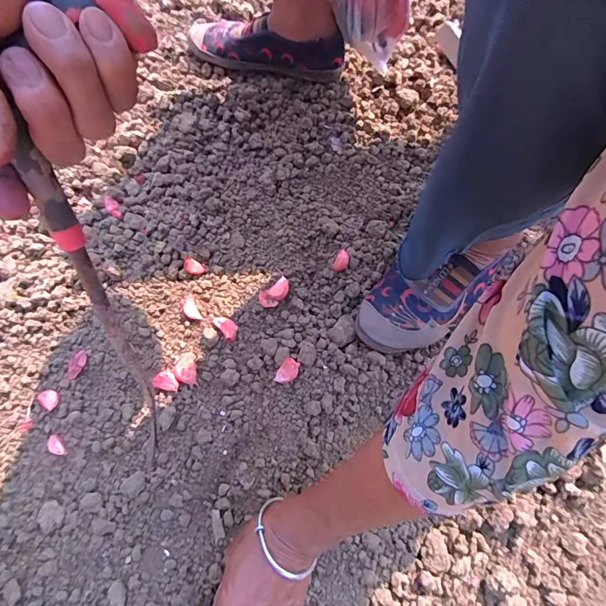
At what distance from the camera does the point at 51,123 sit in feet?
0.570

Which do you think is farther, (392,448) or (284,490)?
(284,490)

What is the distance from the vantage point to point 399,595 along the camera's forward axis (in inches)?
15.08

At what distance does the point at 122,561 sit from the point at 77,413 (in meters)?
0.155

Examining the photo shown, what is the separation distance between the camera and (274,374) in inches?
17.72

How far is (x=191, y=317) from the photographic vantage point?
47.2 cm

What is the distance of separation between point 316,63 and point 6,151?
50.4 centimetres

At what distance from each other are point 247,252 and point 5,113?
352 millimetres

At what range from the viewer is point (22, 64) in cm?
16.3

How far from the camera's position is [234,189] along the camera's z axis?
0.548 metres

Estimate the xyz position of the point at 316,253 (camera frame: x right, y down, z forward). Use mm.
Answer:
(18, -64, 515)

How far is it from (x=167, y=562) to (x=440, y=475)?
31.2cm

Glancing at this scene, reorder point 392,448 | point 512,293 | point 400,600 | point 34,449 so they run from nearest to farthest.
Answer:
1. point 512,293
2. point 392,448
3. point 400,600
4. point 34,449

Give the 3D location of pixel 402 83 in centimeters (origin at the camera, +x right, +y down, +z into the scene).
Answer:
(15.0, -33.2, 60.2)

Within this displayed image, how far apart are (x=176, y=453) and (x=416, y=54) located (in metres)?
0.658

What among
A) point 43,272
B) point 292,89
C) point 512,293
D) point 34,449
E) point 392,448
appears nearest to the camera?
point 512,293

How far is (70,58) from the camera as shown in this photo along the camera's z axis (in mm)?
162

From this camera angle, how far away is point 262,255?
0.510m

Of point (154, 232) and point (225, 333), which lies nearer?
point (225, 333)

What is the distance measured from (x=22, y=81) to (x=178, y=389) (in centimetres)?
33.5

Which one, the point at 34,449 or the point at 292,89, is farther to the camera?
the point at 292,89

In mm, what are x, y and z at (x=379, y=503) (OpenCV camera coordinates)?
(51, 134, 268)

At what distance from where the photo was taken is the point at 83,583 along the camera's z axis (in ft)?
1.271
